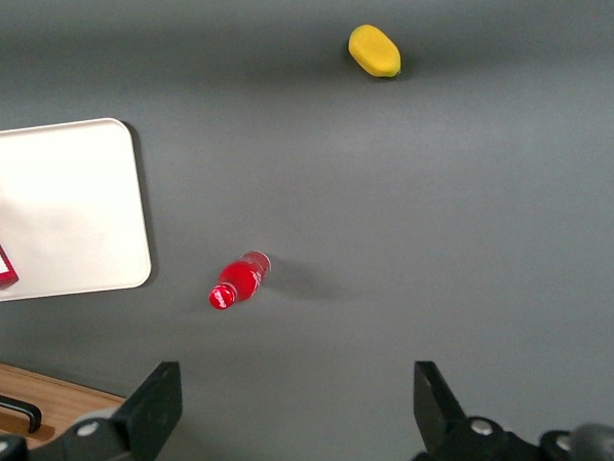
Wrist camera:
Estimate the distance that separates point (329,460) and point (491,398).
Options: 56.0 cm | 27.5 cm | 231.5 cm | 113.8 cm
27.5 cm
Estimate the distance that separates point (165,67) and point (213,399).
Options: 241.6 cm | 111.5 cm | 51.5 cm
51.5 cm
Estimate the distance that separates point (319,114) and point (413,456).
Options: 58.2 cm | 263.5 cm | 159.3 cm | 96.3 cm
58.2 cm
